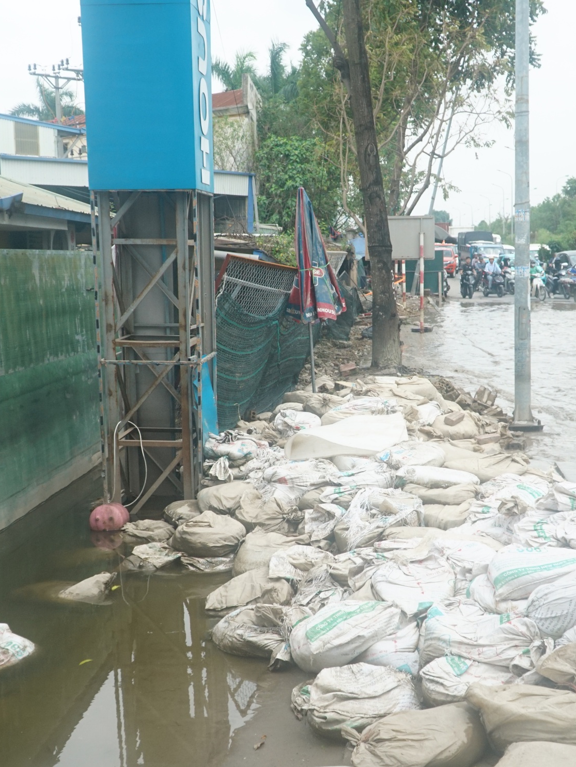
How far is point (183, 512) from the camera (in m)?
7.172
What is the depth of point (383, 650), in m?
4.309
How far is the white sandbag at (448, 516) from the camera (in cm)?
610.5
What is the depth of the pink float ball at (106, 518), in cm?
719.9
